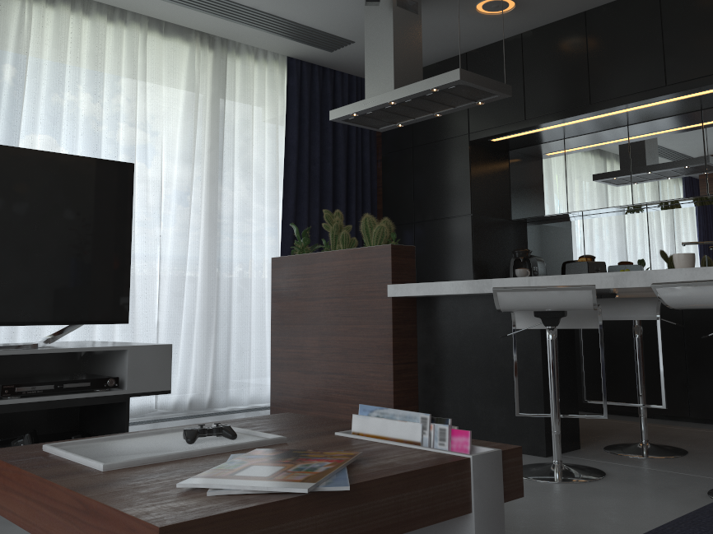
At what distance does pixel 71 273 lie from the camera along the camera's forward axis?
9.91 ft

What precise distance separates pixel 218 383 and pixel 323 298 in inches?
52.6

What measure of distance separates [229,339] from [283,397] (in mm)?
913

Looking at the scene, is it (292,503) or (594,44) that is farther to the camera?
(594,44)

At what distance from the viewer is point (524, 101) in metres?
4.90

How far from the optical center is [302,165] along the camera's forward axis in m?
5.47

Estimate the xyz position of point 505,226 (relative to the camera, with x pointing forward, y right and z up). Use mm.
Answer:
(5475, 1127, 306)

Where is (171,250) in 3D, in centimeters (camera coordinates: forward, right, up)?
(482, -121, 11)

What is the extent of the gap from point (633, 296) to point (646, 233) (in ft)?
5.20

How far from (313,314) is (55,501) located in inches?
112

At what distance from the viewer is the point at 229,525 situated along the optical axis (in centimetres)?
105

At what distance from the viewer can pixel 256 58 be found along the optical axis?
5.33 meters

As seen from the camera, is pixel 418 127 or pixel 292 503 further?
pixel 418 127

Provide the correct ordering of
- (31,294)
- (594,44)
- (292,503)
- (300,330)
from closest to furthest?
(292,503), (31,294), (300,330), (594,44)

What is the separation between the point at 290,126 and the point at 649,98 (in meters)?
2.54

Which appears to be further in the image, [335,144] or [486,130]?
[335,144]

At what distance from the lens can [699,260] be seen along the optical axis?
4650 millimetres

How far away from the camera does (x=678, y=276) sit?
8.29ft

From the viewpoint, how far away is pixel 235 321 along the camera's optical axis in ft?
16.8

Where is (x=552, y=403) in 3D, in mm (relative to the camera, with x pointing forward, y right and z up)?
(2853, 764, -529)

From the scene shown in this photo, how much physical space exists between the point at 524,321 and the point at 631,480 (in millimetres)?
737

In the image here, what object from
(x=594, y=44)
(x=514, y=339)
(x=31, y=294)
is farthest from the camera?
(x=594, y=44)

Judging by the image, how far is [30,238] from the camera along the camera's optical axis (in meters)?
2.92
